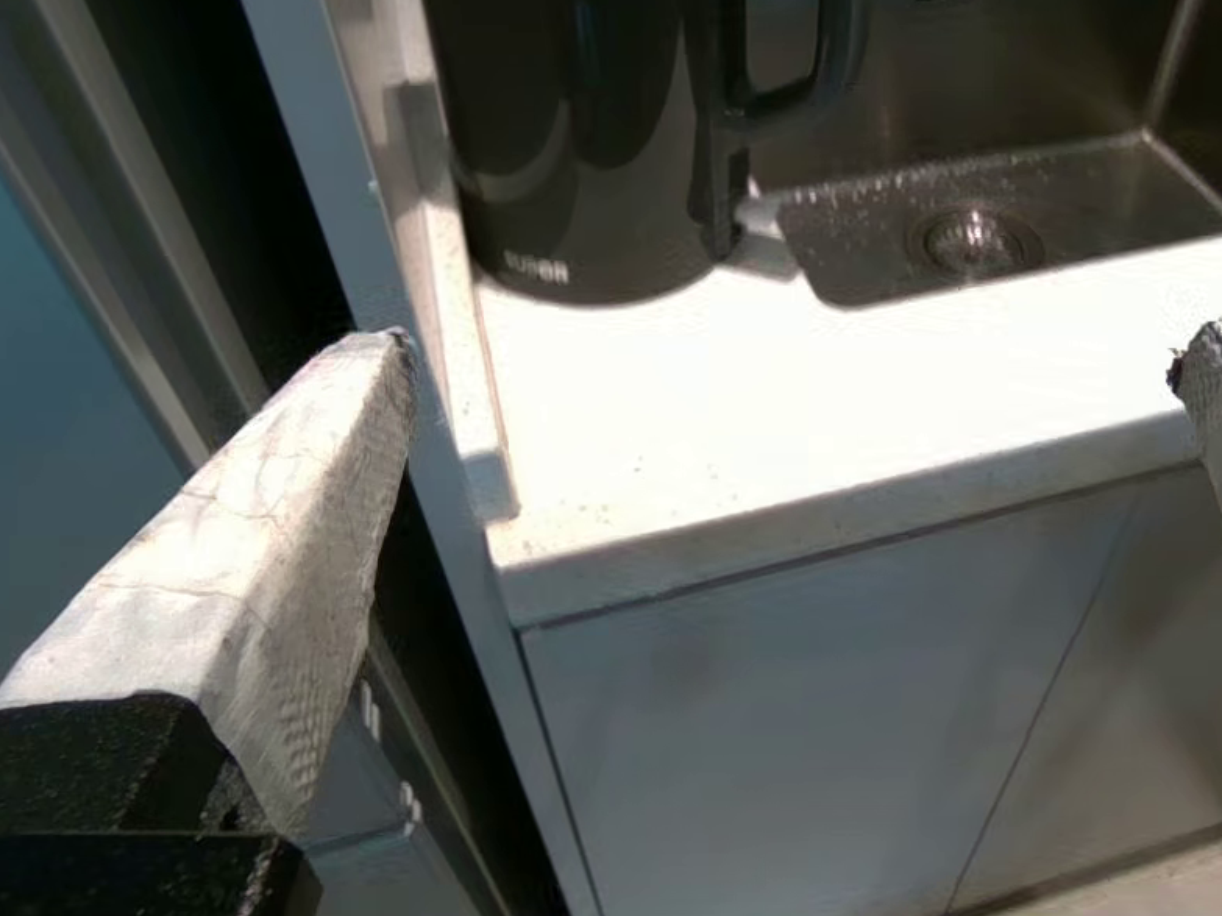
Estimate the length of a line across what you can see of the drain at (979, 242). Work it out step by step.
Actual size ≈ 11.0 cm
Opposite edges: (912, 249), (1036, 237)
Apparent size = √((1036 − 912)² + (249 − 237)²) = 125 px
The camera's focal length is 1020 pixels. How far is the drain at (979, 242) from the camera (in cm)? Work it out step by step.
Distance = focal length × actual size ÷ apparent size = 1020 × 11.0 ÷ 125 = 89.8 cm
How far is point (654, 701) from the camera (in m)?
0.502
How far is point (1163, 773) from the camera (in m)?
0.847
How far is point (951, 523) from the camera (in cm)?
46.4
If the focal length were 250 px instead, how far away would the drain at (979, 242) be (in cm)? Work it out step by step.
Distance = focal length × actual size ÷ apparent size = 250 × 11.0 ÷ 125 = 22.0 cm
